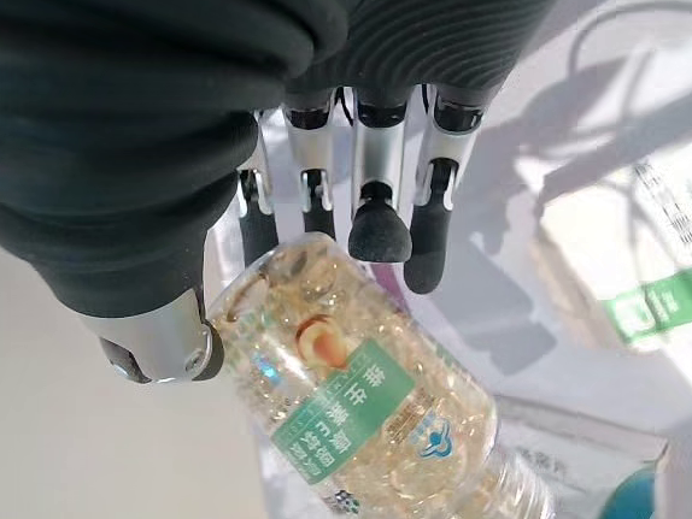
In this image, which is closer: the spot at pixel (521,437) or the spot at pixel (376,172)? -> The closer one is the spot at pixel (376,172).
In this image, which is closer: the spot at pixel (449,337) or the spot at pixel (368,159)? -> The closer one is the spot at pixel (368,159).
